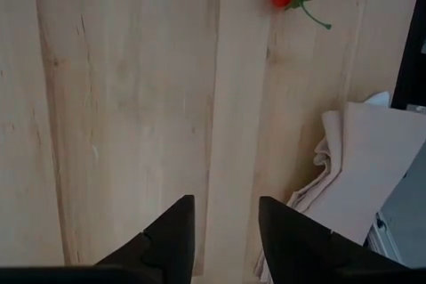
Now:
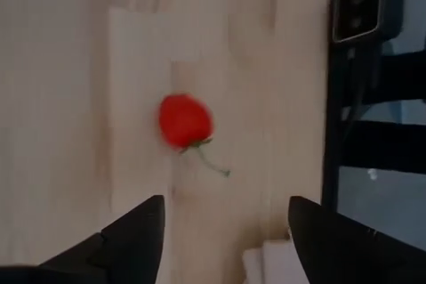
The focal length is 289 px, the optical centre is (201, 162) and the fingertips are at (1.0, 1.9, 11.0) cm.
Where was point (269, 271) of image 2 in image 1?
[348, 127]
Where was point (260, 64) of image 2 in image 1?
out of view
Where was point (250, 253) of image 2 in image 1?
[330, 114]
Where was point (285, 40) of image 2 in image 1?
out of view
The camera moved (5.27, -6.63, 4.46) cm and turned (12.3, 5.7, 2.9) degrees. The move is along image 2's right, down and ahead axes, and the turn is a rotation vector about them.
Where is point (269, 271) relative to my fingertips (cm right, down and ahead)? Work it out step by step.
Match in image 1: (348, 127)
Lens distortion: small
With the camera's turn undone = (348, 127) rotated by (-12.3, -5.7, -2.9) degrees = (312, 183)
Parallax in y = 183 - 271 = -88 px
Pixels from centre = 183 - 162 = 21 px
Depth = (focal length × move down - pixels from centre × move ahead) / parallax = (289 × (-6.63) - 21 × 4.46) / (-88) = (-1916.07 - 93.66) / (-88) = -2009.73 / (-88) = 22.8 cm
Right of the camera = (x - centre x) × depth / focal length = (269 - 201) × 22.8 / 289 = 5.4 cm
Down from the camera = (y - centre y) × depth / focal length = (271 - 162) × 22.8 / 289 = 8.6 cm
From the fingertips = (right, down, depth) - fingertips = (5.4, 8.6, 22.8) - (1.0, 1.9, 11.0) = (4.4, 6.7, 11.8) cm
Between the fingers? no
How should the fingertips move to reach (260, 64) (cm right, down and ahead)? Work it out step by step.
Match in image 1: out of view, so can't triangulate
Estimated depth ≈ 25.2 cm
Right of the camera = (x - centre x) × depth / focal length = (260 - 201) × 25.2 / 289 = 5.1 cm
Down from the camera = (y - centre y) × depth / focal length = (64 - 162) × 25.2 / 289 = -8.5 cm
From the fingertips = (right, down, depth) - fingertips = (5.1, -8.5, 25.2) - (1.0, 1.9, 11.0) = (4.1, -10.4, 14.2) cm
Between the fingers? no
